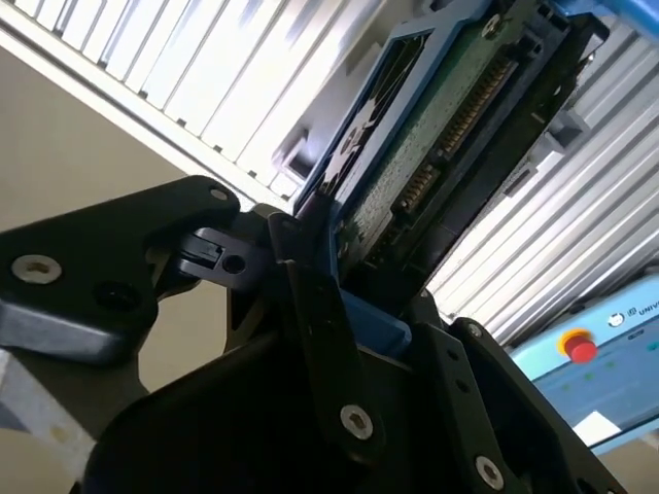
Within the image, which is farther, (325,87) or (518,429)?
(325,87)

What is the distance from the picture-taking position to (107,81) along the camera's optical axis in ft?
1.214

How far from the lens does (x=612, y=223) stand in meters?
0.421

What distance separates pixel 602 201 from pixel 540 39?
0.381 metres

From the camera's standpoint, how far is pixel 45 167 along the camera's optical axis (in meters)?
0.411

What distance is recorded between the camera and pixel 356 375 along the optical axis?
2.98 inches

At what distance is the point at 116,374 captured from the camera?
0.066 metres

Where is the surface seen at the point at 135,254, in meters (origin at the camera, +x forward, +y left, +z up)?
(0.079, 0.038, -0.002)

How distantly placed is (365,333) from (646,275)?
46.1 cm

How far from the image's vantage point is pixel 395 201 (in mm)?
119

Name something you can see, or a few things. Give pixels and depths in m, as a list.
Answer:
- disk (432, 134): 0.116 m

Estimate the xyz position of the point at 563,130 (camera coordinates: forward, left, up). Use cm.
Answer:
(35.4, -20.6, 10.0)

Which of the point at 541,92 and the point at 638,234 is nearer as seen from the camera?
the point at 541,92

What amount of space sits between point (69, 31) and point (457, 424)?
0.433 meters

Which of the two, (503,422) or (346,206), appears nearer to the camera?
(503,422)

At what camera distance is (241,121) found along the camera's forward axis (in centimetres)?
38.3

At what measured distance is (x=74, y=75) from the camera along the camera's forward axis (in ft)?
1.211

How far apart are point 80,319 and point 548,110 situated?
11.5 cm
